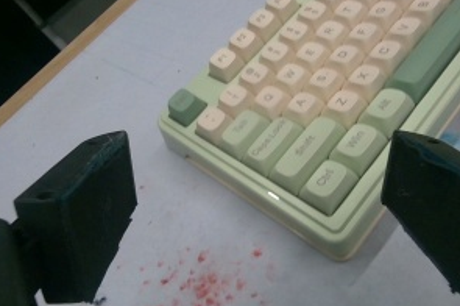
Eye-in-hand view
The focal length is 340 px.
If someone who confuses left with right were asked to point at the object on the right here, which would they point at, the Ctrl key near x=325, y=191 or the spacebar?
The Ctrl key
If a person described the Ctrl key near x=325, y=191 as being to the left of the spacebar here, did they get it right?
Yes
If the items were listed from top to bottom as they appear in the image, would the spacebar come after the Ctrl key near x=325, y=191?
No
